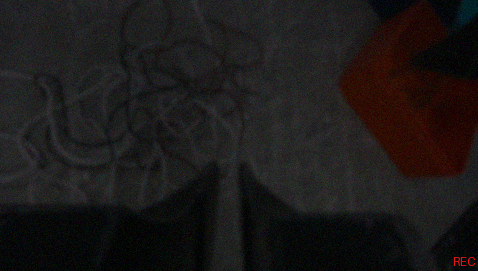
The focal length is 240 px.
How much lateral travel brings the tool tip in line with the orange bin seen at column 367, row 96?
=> 0.159 meters to the right.
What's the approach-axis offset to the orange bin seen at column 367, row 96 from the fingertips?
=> 0.142 meters.
